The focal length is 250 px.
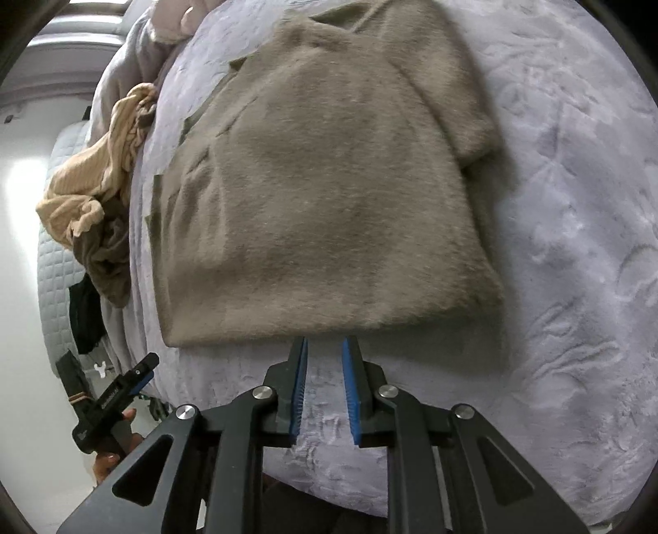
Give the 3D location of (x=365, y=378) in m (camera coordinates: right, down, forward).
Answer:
(0.016, 0.038, 0.090)

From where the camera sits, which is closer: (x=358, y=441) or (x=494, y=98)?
(x=358, y=441)

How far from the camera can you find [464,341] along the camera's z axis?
11.8 cm

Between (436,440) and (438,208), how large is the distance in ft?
0.309

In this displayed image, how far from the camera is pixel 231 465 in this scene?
4.8cm

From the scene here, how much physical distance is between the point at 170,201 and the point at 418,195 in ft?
1.009

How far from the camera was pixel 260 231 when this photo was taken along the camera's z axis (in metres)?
0.161

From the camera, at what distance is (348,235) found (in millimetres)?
129

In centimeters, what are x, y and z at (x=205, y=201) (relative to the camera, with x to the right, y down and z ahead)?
(-11.3, -7.4, 21.2)

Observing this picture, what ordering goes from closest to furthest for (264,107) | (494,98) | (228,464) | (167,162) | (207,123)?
(228,464), (494,98), (264,107), (207,123), (167,162)

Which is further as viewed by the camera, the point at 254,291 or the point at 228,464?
the point at 254,291

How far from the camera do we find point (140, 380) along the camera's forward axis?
22.3 centimetres

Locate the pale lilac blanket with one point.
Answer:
(575, 206)

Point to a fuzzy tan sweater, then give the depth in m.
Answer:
[325, 185], 0.133 m

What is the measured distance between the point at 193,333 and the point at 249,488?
0.774 ft

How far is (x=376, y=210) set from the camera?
0.120 meters

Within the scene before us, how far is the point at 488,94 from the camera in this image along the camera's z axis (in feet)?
0.302

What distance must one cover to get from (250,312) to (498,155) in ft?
0.629

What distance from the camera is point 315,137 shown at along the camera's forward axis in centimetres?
13.3

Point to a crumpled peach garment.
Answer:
(95, 181)
